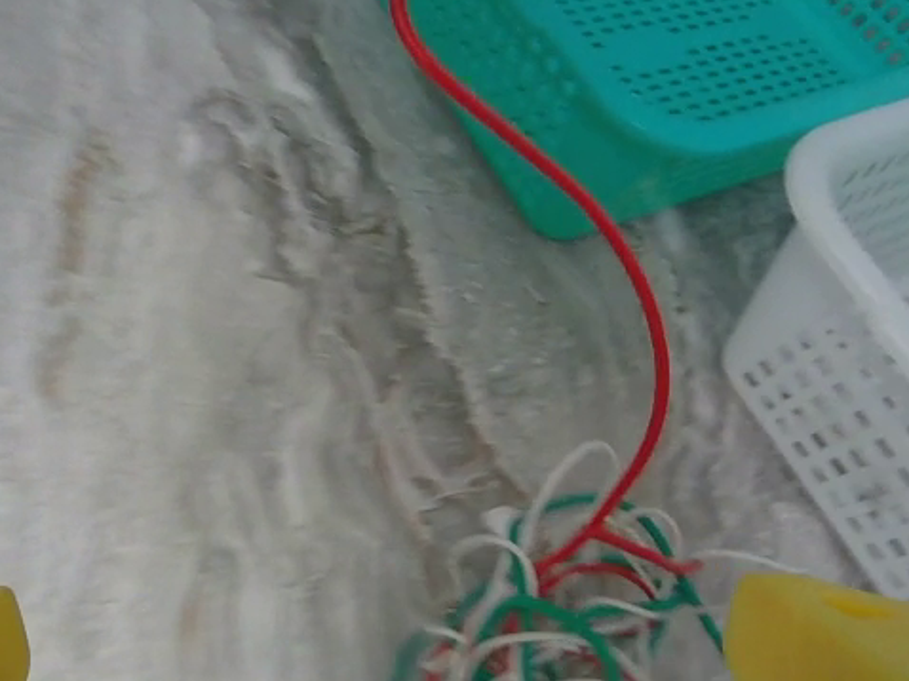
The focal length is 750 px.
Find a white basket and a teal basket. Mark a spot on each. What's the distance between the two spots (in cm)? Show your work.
White basket: pixel (849, 354), depth ≈ 23.5 cm
Teal basket: pixel (662, 29), depth ≈ 42.4 cm
Gap across the image ≈ 18.3 cm
Depth gap = 42.4 − 23.5 = 18.9 cm
Straight-line distance = √(gap across the image² + depth gap²) = √(18.3² + 18.9²) = 26.3 cm
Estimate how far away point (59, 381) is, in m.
0.25
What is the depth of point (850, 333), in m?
0.23
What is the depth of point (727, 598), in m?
0.27
